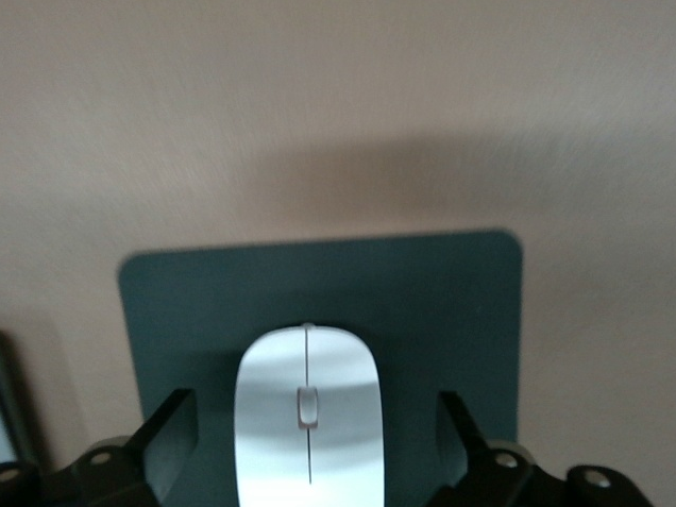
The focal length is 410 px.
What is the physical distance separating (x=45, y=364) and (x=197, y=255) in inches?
3.17

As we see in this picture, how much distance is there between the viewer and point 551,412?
0.180m

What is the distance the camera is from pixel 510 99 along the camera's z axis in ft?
0.510

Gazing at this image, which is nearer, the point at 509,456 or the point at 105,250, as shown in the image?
the point at 509,456

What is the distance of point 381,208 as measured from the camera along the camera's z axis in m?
0.162

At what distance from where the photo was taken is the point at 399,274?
16.5 centimetres

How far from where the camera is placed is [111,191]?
158mm

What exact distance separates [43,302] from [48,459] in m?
0.071

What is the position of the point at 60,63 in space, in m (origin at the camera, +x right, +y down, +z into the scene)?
(-0.101, -0.069, 0.150)

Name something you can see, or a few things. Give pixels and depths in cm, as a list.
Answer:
- glossy white oval mouse (307,419): 15.2 cm

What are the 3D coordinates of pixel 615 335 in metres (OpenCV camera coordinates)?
(0.120, 0.035, 0.174)

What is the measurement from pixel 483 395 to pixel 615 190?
100mm

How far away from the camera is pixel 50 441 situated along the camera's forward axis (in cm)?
17.7

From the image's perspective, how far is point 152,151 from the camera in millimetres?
156

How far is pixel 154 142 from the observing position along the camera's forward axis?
0.155 m

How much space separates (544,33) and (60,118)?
18.2 cm

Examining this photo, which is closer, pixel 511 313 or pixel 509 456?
pixel 509 456
